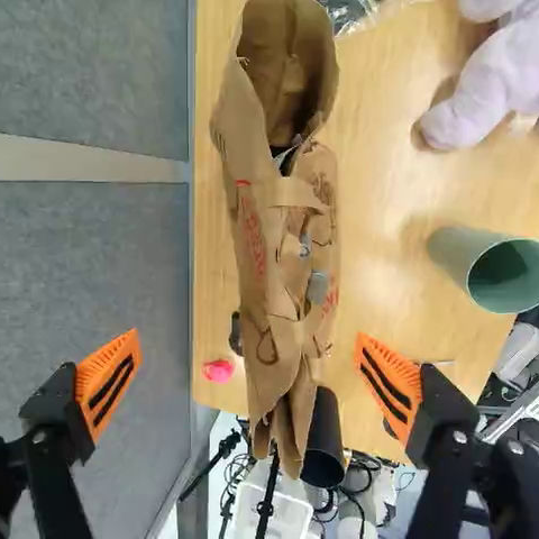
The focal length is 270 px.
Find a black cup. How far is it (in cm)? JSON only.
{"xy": [322, 471], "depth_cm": 48.7}
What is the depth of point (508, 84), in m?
0.286
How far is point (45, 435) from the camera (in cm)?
10.2
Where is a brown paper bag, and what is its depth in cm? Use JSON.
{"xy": [277, 90], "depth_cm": 25.0}
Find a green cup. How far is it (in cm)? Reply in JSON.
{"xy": [508, 274], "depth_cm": 34.8}
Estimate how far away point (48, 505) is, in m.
0.082
